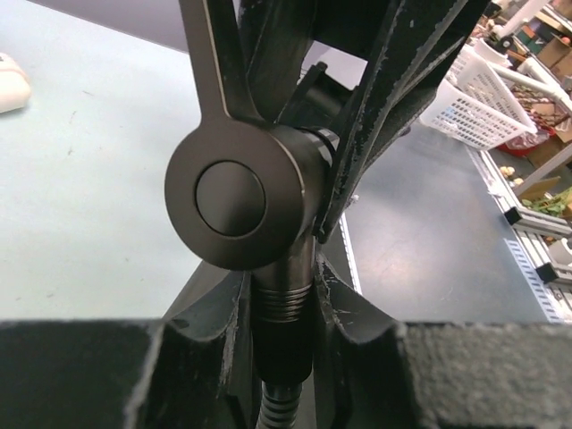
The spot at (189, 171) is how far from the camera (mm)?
72 mm.
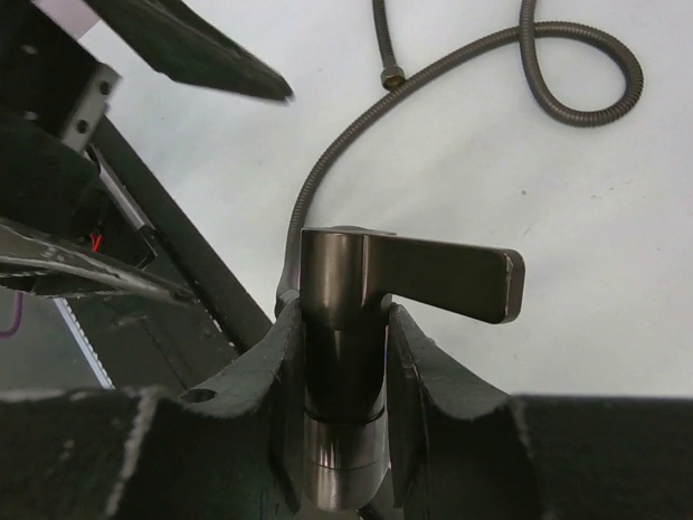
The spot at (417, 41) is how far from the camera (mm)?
463 mm.
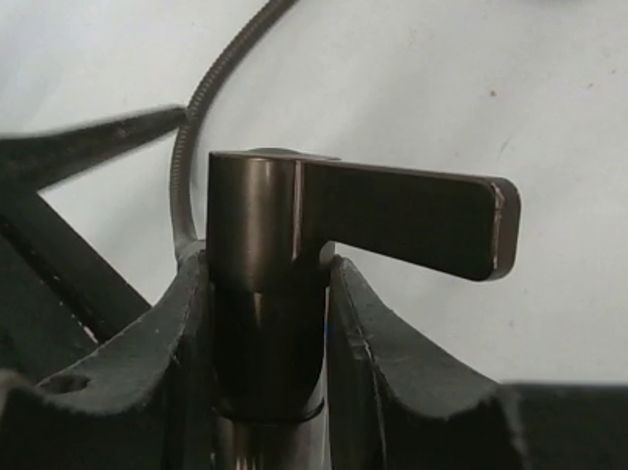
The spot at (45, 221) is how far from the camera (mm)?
444 mm.
